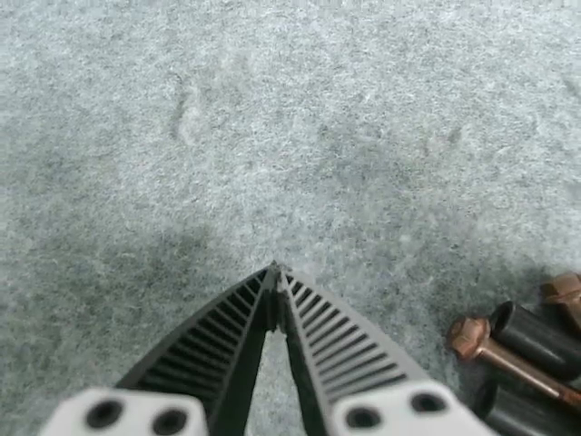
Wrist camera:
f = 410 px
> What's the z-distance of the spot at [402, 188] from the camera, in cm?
Estimated at 20.3 cm.
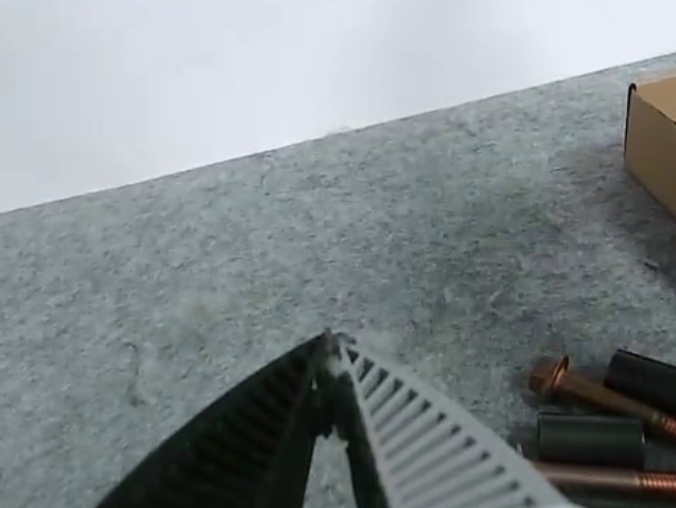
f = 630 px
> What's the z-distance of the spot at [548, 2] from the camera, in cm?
Estimated at 42.1 cm.
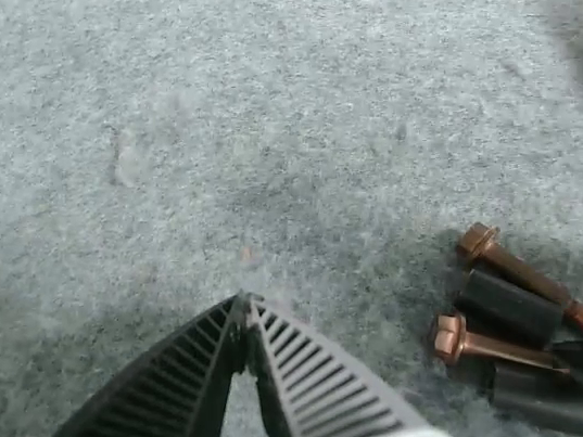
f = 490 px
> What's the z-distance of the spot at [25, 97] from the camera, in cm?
Estimated at 28.9 cm.
